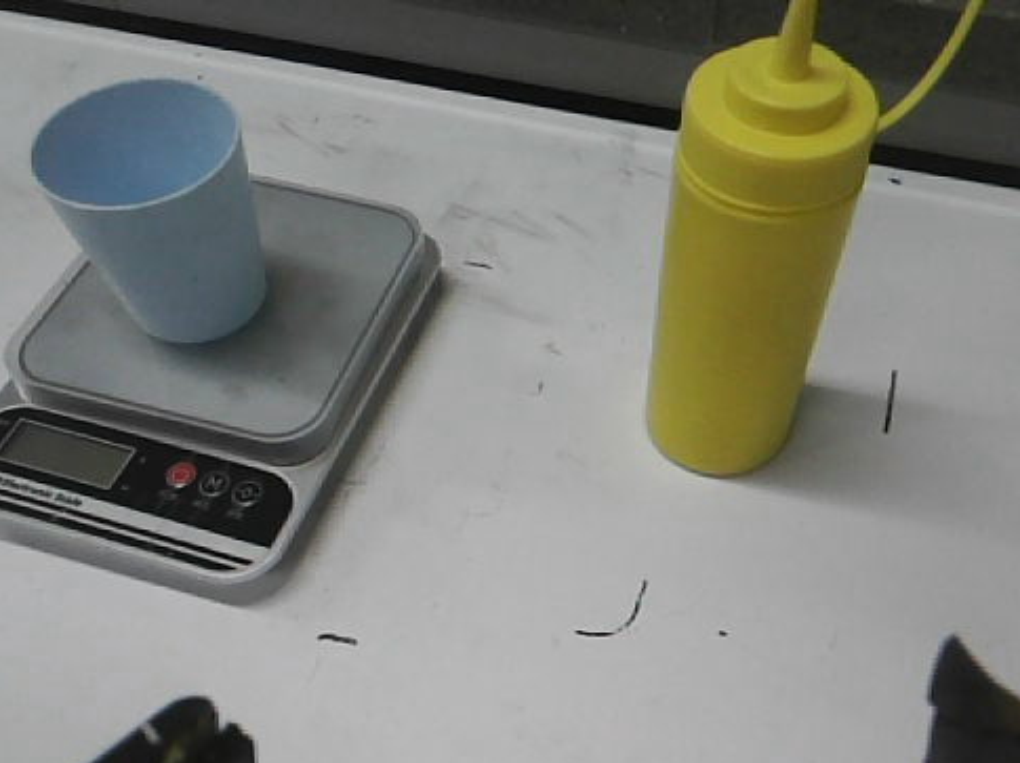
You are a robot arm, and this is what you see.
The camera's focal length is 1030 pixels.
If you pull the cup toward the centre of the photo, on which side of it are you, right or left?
Right

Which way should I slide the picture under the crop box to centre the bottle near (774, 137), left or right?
Left

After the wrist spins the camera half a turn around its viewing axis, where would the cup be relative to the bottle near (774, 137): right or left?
Right

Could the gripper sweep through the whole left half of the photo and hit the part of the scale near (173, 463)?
Yes

